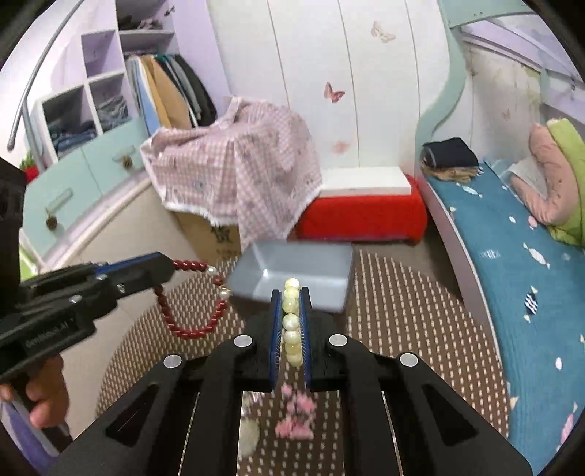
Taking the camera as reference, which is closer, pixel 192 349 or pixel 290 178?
pixel 192 349

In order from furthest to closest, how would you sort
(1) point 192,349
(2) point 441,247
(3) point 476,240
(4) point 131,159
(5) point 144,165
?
(2) point 441,247 → (5) point 144,165 → (4) point 131,159 → (3) point 476,240 → (1) point 192,349

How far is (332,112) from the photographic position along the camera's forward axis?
1.194 m

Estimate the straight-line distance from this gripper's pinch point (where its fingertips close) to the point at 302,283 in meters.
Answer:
0.198

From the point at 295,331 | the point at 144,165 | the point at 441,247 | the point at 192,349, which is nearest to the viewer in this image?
the point at 295,331

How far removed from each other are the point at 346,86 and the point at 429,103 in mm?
529

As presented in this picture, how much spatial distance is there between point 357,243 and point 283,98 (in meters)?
1.025

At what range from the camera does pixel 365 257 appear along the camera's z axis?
1.125ft

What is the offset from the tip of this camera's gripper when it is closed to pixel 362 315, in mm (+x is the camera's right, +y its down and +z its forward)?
(94, 55, 139)

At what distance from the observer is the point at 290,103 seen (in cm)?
119.9

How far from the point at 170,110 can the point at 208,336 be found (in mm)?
1098

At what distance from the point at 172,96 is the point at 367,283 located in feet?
3.970

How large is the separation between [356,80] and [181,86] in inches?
39.22

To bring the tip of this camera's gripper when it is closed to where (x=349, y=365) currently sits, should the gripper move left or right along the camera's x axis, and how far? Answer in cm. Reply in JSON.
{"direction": "right", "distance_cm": 1.9}

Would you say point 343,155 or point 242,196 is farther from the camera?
point 343,155

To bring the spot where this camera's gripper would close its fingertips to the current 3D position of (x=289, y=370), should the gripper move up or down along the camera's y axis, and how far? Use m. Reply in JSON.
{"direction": "down", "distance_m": 0.109}

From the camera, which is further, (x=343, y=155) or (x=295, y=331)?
(x=343, y=155)

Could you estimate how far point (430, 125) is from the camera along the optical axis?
1.041 meters

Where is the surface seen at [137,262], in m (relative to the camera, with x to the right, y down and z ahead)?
(-0.092, 0.012, 0.116)

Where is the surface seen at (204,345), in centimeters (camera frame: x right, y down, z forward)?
(-11.5, 14.1, 27.6)

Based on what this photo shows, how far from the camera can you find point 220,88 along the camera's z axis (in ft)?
3.677

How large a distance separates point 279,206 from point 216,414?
91.7 cm

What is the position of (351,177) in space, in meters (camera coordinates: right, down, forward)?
(0.377, -0.398, 1.280)

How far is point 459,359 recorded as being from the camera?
0.596 ft

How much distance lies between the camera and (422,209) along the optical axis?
3.598 feet

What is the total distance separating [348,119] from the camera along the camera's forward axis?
47.15 inches

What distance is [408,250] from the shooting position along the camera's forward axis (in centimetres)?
125.6
